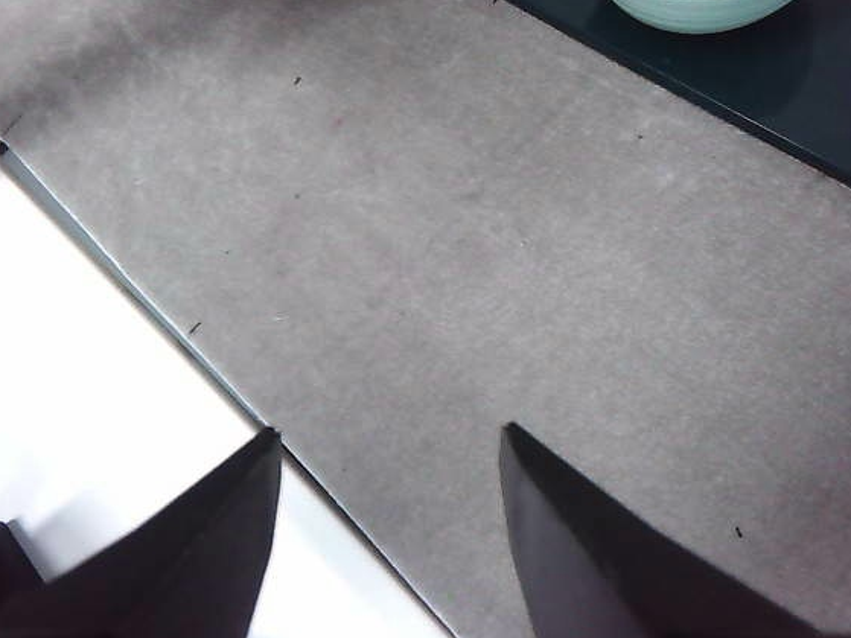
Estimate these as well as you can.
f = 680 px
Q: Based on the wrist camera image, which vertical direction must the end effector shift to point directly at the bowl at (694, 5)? Up.
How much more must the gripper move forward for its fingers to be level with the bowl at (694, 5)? Approx. 20.7cm.
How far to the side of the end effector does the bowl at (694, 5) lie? 12.8cm right.
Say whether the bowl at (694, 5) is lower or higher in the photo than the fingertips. Higher.
